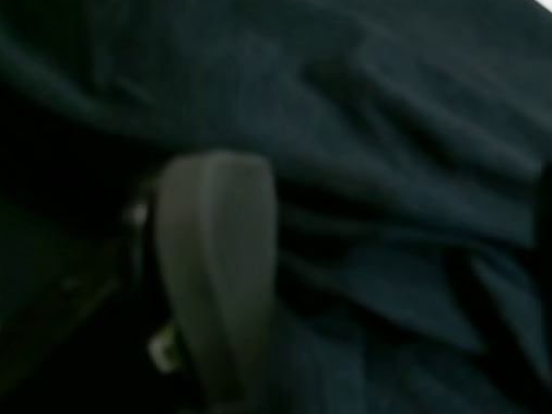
Q1. What's the depth to the point at (448, 169)?
A1. 0.152m

Q2. How far into the scene is the point at (514, 251), counting from the camera?
A2. 0.145m

Q3. Please report the distance between the lens and the point at (418, 371).
A3. 0.143m

